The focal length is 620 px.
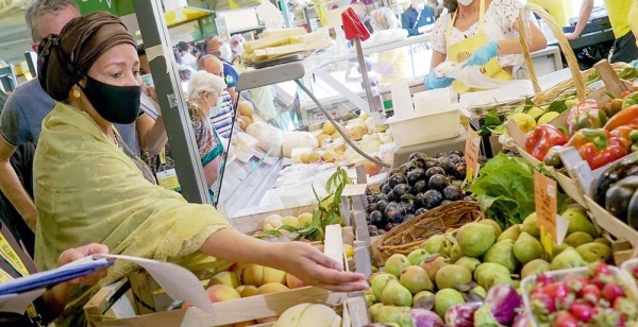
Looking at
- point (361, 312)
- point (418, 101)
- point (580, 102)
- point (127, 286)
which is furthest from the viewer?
point (418, 101)

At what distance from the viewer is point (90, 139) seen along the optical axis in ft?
6.82

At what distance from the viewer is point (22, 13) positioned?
4.86m

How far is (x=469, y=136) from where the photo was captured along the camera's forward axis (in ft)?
8.61

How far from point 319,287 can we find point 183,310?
391 mm

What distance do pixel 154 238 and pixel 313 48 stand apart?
174 centimetres

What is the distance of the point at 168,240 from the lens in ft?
5.80

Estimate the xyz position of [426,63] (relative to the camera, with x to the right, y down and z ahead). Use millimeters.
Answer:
(1237, -1151, 7094)

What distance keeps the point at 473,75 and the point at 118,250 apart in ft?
10.1

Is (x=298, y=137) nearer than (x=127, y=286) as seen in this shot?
No

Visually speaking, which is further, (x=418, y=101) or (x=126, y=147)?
(x=418, y=101)

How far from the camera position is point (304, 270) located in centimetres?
158

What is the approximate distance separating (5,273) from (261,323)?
0.71m

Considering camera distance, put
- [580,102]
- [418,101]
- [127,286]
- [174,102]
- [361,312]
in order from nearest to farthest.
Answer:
[361,312]
[127,286]
[580,102]
[174,102]
[418,101]

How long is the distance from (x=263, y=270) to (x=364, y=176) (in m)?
0.93

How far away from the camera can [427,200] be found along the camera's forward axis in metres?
2.68

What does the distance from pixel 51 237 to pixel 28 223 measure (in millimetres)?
1797

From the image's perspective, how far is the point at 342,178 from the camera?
283 centimetres

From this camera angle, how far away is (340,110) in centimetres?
573

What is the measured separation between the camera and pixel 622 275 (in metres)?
1.01

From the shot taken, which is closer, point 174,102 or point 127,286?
point 127,286

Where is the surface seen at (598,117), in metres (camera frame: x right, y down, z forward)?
(0.97, -0.16, 2.14)

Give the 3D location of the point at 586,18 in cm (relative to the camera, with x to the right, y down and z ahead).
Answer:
(320, -173, 740)
